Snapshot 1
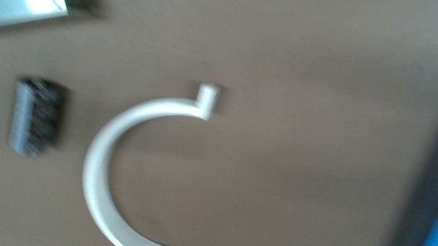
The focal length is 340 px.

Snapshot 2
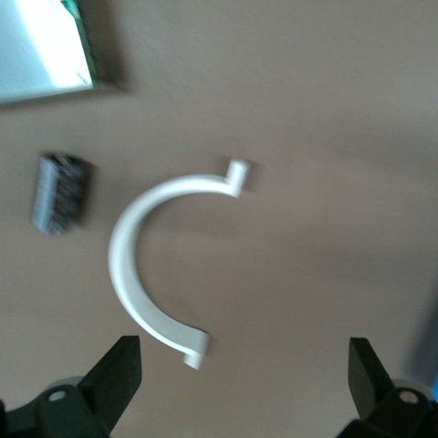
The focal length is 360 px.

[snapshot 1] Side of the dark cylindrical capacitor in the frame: left.
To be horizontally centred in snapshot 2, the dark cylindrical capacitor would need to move right.
